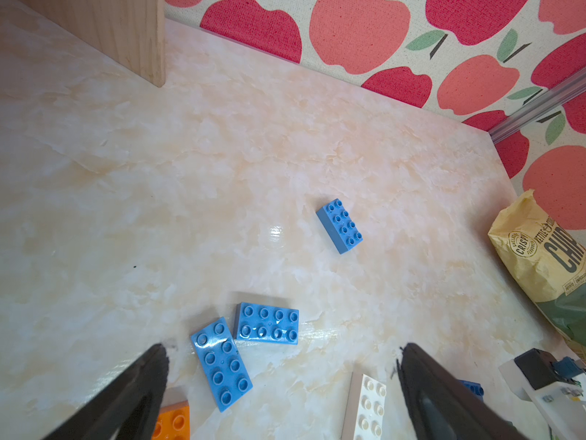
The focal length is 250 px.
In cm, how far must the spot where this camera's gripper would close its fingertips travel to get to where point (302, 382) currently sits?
19.6

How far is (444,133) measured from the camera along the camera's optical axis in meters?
0.58

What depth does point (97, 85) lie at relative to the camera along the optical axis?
27.9 centimetres

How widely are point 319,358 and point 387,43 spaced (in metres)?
0.53

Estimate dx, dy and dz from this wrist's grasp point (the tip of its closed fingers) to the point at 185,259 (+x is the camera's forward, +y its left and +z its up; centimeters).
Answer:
(15.7, 10.9, 1.0)

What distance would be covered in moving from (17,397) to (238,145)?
0.29 meters

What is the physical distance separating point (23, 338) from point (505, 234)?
638mm

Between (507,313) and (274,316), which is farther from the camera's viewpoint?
(507,313)

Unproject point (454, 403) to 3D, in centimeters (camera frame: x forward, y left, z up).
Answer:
(7.0, -4.4, -4.7)

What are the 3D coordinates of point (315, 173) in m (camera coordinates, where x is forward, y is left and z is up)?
(0.371, -0.034, 0.066)

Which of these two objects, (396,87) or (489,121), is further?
(489,121)

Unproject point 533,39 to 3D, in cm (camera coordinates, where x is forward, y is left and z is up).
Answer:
(49.6, -48.0, 33.8)

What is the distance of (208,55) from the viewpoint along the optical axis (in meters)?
0.37

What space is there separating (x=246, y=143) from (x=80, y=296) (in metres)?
0.24

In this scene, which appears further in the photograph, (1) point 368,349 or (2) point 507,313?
(2) point 507,313

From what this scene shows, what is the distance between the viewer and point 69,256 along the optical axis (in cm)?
21.4

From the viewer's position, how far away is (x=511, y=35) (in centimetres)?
48.6

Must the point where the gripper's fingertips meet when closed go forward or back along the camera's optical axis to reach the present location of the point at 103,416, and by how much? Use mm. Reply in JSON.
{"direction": "back", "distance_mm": 35}

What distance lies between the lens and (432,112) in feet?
1.95

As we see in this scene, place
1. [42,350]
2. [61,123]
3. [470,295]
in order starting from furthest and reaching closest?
[470,295] > [61,123] > [42,350]

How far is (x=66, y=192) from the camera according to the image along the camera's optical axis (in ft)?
0.75

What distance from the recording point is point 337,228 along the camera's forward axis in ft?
1.07

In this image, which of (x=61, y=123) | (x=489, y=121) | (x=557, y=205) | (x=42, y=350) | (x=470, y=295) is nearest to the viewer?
(x=42, y=350)

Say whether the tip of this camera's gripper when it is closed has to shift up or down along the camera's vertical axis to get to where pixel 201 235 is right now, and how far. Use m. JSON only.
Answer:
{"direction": "up", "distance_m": 0.032}

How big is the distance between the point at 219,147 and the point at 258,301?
0.19 metres

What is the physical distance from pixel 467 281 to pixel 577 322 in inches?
6.99

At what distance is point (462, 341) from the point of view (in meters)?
0.37
